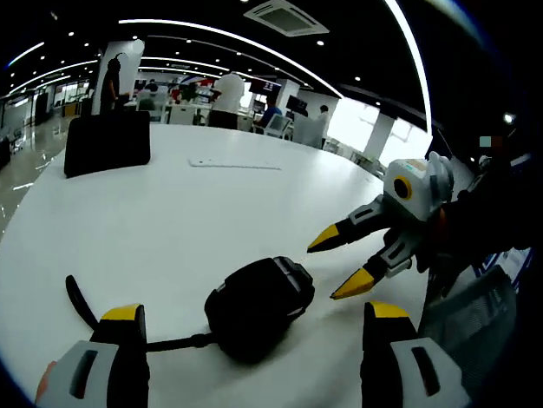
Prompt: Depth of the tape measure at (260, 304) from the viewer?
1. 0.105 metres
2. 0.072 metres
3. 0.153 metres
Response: 1

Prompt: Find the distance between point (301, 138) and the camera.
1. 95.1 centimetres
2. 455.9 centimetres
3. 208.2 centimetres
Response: 3

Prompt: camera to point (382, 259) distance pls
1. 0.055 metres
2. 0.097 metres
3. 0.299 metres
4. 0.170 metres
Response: 4

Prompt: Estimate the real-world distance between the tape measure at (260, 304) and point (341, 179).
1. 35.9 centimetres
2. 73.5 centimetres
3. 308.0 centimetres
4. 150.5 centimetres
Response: 2

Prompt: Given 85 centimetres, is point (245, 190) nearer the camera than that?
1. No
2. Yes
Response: 2

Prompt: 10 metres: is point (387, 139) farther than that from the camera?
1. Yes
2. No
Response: 2

